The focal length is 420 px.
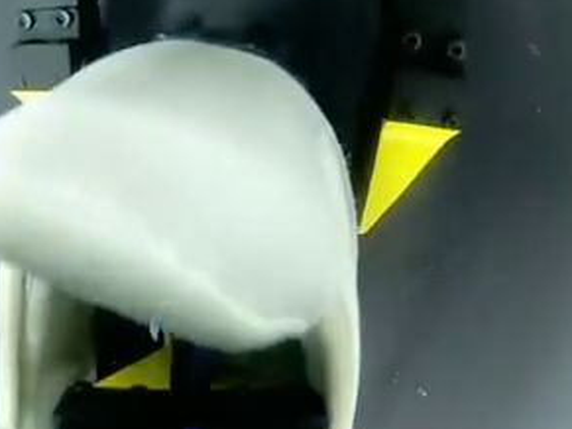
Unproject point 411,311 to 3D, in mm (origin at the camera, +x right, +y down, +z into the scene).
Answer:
(51, 37, 155)

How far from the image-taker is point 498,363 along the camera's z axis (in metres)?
0.160

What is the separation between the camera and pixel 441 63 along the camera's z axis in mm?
90

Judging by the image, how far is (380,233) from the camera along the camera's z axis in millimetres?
149

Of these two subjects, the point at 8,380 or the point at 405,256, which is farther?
the point at 405,256

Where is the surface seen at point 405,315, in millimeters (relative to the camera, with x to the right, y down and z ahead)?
(48, 39, 155)

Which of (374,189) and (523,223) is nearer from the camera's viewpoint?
(374,189)

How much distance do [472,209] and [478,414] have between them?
0.099 meters

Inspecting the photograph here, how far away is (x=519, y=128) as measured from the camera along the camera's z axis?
0.459 feet

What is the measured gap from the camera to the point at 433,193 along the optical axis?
0.478 feet

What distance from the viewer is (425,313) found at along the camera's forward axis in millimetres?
155

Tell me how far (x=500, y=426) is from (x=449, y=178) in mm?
129

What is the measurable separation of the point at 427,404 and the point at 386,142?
0.126 m

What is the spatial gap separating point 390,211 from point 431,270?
2.9 cm

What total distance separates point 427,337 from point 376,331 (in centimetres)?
2.3

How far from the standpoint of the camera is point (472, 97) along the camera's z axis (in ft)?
0.453

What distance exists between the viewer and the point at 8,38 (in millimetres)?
135

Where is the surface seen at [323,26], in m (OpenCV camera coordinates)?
(0.016, -0.064, 0.134)

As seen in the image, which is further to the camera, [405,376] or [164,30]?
[405,376]

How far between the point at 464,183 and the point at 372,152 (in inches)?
2.40

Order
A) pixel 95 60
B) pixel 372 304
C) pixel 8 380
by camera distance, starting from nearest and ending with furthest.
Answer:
pixel 8 380
pixel 95 60
pixel 372 304

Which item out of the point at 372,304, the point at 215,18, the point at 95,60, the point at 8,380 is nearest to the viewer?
the point at 8,380

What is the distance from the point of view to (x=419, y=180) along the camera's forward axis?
144 millimetres
